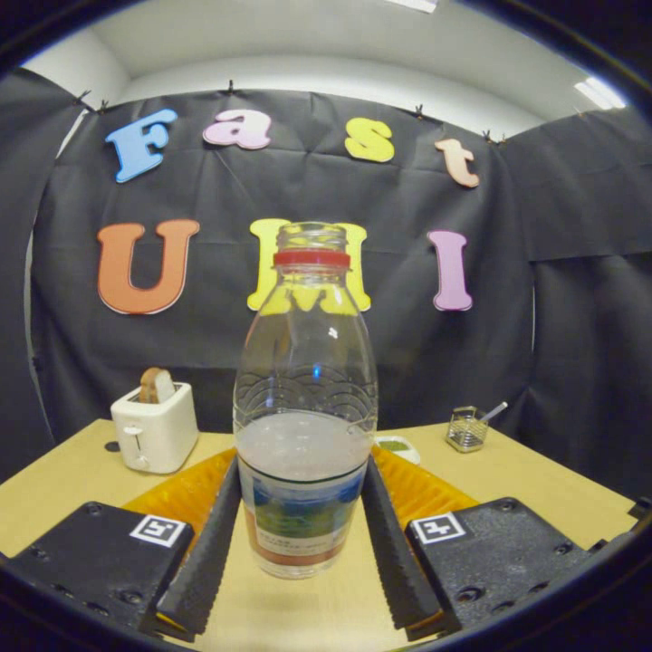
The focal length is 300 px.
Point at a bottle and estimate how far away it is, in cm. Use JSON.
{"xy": [308, 377], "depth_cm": 9.8}
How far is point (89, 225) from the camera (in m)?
0.669
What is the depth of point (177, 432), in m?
0.530
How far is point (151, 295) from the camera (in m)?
0.714
